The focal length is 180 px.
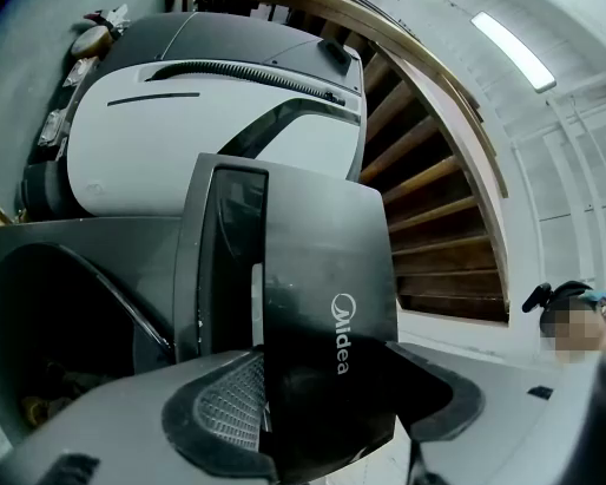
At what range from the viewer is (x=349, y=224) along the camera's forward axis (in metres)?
0.11

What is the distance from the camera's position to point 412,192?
1.26m

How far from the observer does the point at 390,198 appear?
1.44m

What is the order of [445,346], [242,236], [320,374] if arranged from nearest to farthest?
[320,374] → [242,236] → [445,346]

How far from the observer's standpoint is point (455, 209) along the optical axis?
97.9 cm

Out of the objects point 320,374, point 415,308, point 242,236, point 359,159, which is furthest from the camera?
point 415,308

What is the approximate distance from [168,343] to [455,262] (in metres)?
1.66

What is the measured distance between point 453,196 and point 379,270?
4.210 ft

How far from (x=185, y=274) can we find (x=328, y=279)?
3.13 inches

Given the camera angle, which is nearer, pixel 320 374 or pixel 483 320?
pixel 320 374

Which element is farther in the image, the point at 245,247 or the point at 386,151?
the point at 386,151

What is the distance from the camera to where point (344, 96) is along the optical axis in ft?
1.42

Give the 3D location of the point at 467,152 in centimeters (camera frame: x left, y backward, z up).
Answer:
(-97.9, -77.1, 57.7)

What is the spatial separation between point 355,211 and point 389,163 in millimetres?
1475

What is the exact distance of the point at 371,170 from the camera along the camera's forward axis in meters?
1.41

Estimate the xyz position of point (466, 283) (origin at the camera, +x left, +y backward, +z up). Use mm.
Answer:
(-1346, -1100, -325)

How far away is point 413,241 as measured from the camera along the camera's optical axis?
1396 mm

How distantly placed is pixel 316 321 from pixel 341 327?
1.5cm

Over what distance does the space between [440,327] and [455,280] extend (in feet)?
1.53

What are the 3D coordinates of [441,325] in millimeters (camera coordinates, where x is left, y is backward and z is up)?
(-1251, -1235, -744)

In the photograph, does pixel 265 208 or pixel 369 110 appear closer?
pixel 265 208

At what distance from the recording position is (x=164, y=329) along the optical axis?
0.16 m

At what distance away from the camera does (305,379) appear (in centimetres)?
8.0
